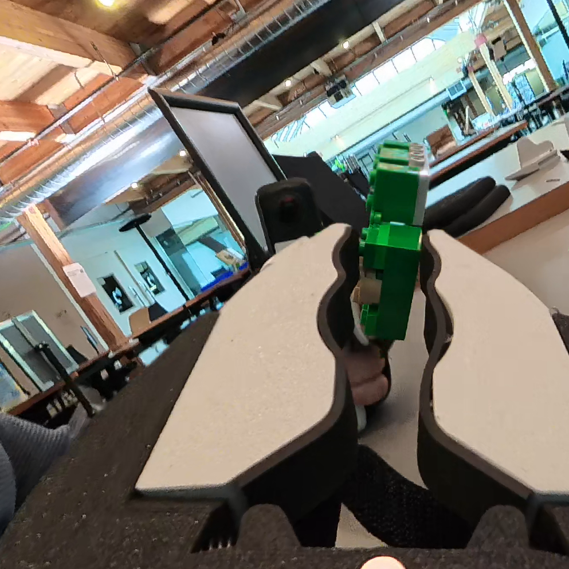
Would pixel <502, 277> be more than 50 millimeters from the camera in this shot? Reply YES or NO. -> YES
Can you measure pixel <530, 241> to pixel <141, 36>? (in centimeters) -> 573
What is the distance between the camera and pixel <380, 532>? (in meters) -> 0.20
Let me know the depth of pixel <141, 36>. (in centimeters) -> 528
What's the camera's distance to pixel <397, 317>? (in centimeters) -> 14
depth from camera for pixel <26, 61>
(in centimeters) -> 481
